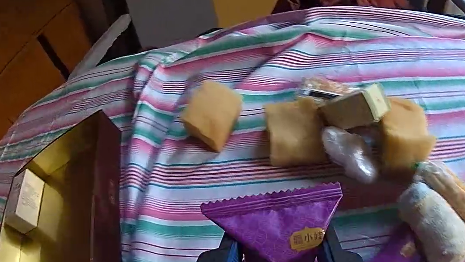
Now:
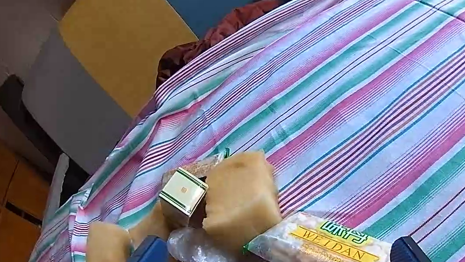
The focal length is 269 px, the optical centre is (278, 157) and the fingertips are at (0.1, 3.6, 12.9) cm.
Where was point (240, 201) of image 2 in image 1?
[411, 132]
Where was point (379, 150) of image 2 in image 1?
out of view
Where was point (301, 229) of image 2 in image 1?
[449, 172]
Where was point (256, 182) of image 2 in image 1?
[422, 126]
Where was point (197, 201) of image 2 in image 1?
[384, 114]
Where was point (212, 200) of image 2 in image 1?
[389, 119]
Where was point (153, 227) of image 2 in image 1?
[299, 115]
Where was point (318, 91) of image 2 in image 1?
[452, 93]
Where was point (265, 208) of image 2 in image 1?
[427, 146]
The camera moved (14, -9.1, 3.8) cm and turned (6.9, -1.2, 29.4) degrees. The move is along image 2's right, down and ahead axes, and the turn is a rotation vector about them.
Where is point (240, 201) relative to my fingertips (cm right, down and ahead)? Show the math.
In image 1: (411, 132)
Lens distortion: too large to triangulate
Depth by eye ≈ 19.4 cm
Right of the camera = (x − centre x) × depth / focal length = (240 − 278) × 19.4 / 269 = -2.7 cm
Down from the camera = (y − centre y) × depth / focal length = (201 − 157) × 19.4 / 269 = 3.2 cm
Offset = (right, down, depth) − fingertips = (-2.7, 3.2, 19.4) − (0.1, 3.6, 12.9) = (-2.8, -0.4, 6.5) cm
Between the fingers? no
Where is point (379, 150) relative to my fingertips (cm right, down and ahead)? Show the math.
In image 1: out of view, so can't triangulate
Depth by eye ≈ 20.9 cm
Right of the camera ≈ 8.3 cm
Down from the camera ≈ -0.6 cm
Offset = (right, down, depth) − fingertips = (8.3, -0.6, 20.9) − (0.1, 3.6, 12.9) = (8.2, -4.2, 8.0) cm
Between the fingers? no
